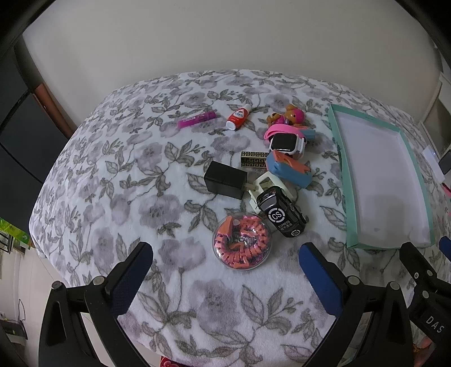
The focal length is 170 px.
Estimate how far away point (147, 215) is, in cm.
25.4
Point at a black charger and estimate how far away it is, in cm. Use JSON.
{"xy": [225, 179], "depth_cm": 22.1}
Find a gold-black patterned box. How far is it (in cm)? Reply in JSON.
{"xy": [254, 159], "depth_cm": 25.5}
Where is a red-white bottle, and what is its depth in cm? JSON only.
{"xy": [238, 116], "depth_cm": 30.7}
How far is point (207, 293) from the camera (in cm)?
19.2
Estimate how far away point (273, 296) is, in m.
0.180
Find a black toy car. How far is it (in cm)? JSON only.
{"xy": [282, 213], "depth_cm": 17.9}
